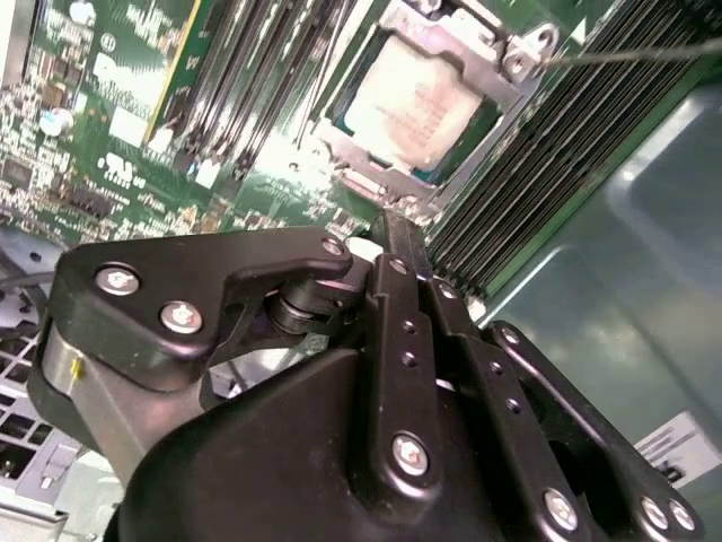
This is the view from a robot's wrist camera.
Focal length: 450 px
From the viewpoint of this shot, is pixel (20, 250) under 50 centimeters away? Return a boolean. true
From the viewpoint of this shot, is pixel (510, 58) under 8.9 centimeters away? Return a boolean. false
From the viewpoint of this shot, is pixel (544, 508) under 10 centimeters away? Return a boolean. true
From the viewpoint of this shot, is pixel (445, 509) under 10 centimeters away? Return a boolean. true
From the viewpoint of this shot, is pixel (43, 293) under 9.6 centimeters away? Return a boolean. false
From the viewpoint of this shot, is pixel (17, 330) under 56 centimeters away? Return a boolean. true
